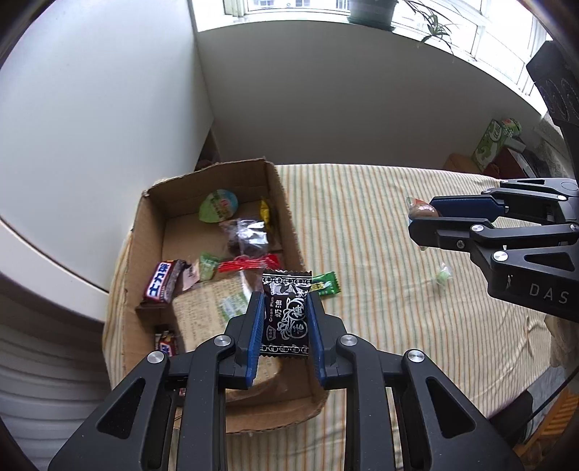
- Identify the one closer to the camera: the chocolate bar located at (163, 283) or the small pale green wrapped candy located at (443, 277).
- The chocolate bar
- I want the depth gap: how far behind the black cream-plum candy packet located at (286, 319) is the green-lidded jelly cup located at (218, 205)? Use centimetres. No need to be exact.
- Roughly 14 cm
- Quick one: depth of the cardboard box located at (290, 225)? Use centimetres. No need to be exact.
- Roughly 20 cm
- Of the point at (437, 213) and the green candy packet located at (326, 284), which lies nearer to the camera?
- The point at (437, 213)
